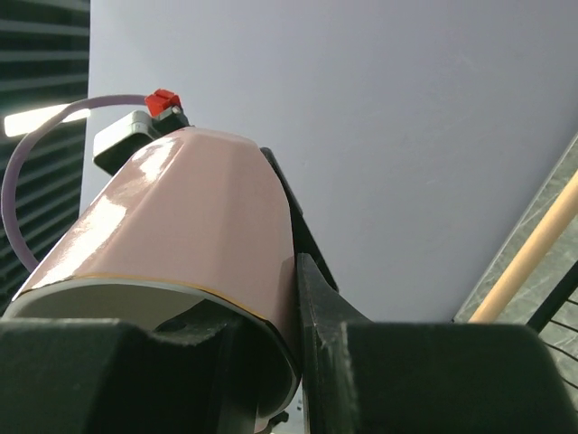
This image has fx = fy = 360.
[request] Of the two, pixel x=201, y=254 and pixel x=312, y=166, which one is farther back?
[reply] pixel x=312, y=166
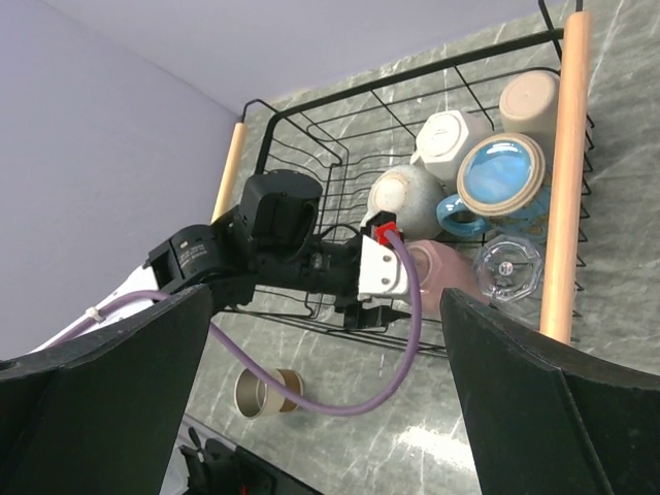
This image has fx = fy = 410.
[request] Of the two, pixel x=472, y=118 and pixel x=387, y=63, which one is farther back?
[reply] pixel x=387, y=63
